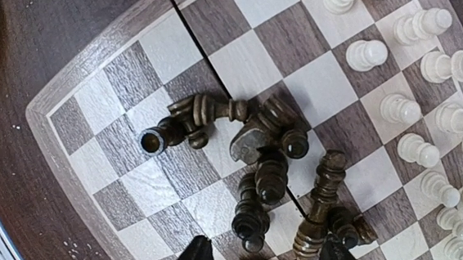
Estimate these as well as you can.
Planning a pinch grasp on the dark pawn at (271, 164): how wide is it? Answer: about 0.6 in
